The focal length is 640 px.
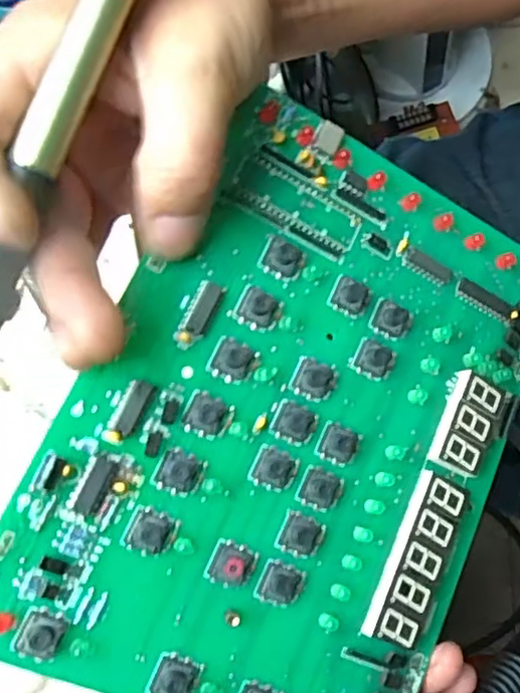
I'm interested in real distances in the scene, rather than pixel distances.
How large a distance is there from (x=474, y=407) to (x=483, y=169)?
0.221 metres

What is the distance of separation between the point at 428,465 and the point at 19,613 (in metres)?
0.149

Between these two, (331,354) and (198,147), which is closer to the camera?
(198,147)

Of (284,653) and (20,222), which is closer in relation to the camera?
(20,222)

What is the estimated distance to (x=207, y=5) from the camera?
8.39 inches

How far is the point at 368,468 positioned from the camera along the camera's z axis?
243 mm

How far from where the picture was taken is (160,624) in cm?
22.0

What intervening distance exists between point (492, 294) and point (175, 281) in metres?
0.129

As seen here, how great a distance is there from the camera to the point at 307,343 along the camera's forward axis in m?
0.245

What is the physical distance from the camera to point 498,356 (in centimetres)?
25.7

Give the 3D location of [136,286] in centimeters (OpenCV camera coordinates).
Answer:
(-4.1, -2.0, 23.5)

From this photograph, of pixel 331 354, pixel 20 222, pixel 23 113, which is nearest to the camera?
pixel 20 222

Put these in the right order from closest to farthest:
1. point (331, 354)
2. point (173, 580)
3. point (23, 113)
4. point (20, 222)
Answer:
1. point (20, 222)
2. point (23, 113)
3. point (173, 580)
4. point (331, 354)

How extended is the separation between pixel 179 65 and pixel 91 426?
118 mm

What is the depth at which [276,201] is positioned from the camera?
24.9cm

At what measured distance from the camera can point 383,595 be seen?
23.1 cm

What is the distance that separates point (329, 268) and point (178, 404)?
7.7cm

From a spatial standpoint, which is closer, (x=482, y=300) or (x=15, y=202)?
(x=15, y=202)

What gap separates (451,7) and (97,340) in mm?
228

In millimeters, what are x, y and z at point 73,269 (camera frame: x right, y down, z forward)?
(-54, -23, 205)

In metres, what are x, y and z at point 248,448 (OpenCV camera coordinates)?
(-0.002, 0.037, 0.234)

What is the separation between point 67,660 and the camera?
0.698ft

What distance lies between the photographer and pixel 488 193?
1.311 ft
